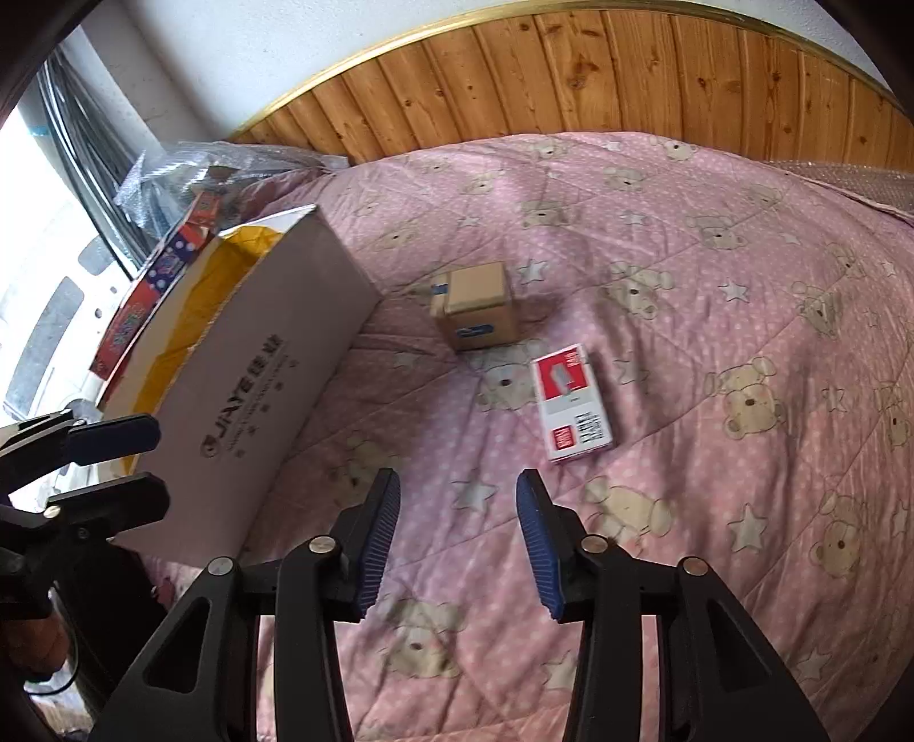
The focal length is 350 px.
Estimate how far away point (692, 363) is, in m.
0.20
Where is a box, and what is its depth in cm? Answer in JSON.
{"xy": [576, 426], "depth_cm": 19.2}
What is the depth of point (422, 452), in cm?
23.6
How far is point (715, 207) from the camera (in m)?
0.26
